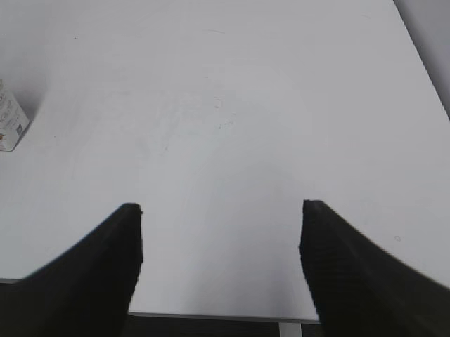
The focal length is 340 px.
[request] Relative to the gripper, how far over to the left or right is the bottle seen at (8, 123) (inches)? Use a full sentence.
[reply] The lateral move that lines the hand up with the bottle seen at (8, 123) is 9.5 inches left.
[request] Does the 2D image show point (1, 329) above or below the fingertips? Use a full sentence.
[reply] In the 2D image, point (1, 329) is below the fingertips.
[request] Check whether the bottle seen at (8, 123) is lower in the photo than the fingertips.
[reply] No.
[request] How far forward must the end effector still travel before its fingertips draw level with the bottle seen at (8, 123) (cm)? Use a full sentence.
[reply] The along-axis distance from the fingertips to the bottle seen at (8, 123) works out to 28.7 centimeters.
